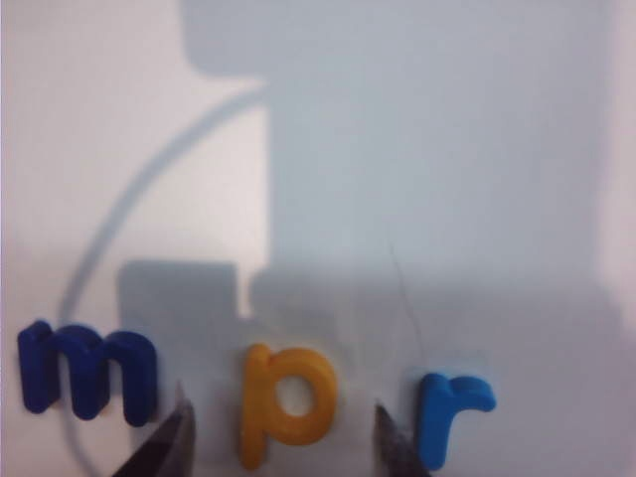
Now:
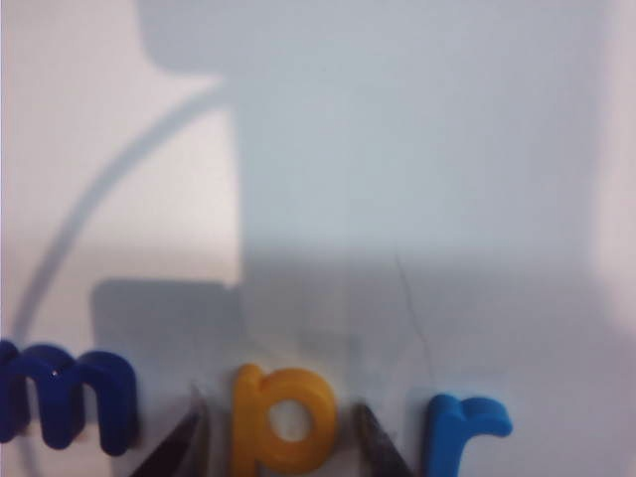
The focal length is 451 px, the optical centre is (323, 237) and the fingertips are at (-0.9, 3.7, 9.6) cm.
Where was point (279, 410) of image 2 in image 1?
[285, 385]
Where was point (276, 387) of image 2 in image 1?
[283, 364]
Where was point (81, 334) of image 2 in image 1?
[109, 316]
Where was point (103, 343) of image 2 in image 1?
[128, 324]
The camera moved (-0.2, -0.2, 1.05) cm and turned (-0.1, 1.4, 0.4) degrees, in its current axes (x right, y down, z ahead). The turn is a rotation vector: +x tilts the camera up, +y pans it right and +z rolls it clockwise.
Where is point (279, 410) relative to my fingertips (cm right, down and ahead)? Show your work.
In image 1: (285, 385)
Lens distortion: small
Without the rotation = (285, 385) rotated by (0.1, -1.4, -0.4) degrees = (275, 385)
Shift in y = 385 - 410 = -25 px
Pixels from centre = 385 - 237 = 148 px
Depth = (focal length * move down - pixels from centre * move ahead) / shift = (451 * (-0.2) - 148 * 1.05) / (-25) = (-90.2 - 155.4) / (-25) = -245.6 / (-25) = 9.8 cm
Right of the camera = (x - centre x) * depth / focal length = (279 - 323) * 9.8 / 451 = -1.0 cm
Down from the camera = (y - centre y) * depth / focal length = (410 - 237) * 9.8 / 451 = 3.8 cm
Offset = (right, down, depth) - fingertips = (-1.0, 3.8, 9.8) - (-0.9, 3.7, 9.6) = (-0.1, 0.1, 0.2) cm
Between the fingers? yes
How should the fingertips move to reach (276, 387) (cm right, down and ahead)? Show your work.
In image 1: (283, 364)
Lens distortion: small
Without the rotation = (283, 364) rotated by (0.1, -1.4, -0.4) degrees = (273, 364)
Shift in y = 364 - 387 = -23 px
Pixels from centre = 364 - 237 = 127 px
Depth = (focal length * move down - pixels from centre * move ahead) / shift = (451 * (-0.2) - 127 * 1.05) / (-23) = (-90.2 - 133.35) / (-23) = -223.55 / (-23) = 9.7 cm
Right of the camera = (x - centre x) * depth / focal length = (276 - 323) * 9.7 / 451 = -1.0 cm
Down from the camera = (y - centre y) * depth / focal length = (387 - 237) * 9.7 / 451 = 3.2 cm
Offset = (right, down, depth) - fingertips = (-1.0, 3.2, 9.7) - (-0.9, 3.7, 9.6) = (-0.1, -0.5, 0.1) cm
Between the fingers? yes
